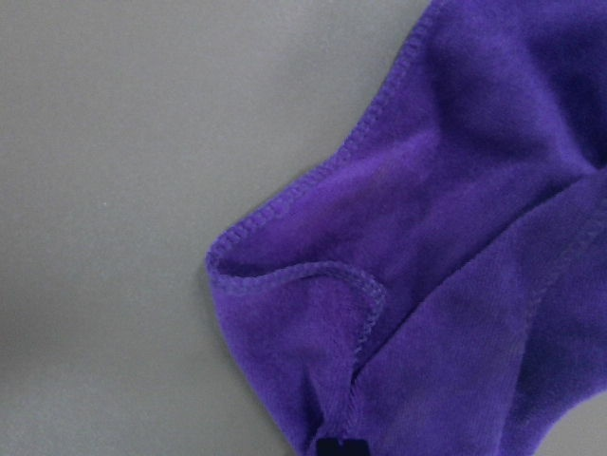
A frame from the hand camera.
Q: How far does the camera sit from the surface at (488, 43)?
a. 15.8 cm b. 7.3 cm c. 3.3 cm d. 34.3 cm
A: a
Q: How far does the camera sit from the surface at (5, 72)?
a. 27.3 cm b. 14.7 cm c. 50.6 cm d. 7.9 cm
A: b
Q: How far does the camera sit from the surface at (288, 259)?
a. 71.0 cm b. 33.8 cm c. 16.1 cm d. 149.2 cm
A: c
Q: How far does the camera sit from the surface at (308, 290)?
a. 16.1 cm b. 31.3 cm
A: a
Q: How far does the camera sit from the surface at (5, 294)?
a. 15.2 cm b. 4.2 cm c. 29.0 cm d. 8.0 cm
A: a
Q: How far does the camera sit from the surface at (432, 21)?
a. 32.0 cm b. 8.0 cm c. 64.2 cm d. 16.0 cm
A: d
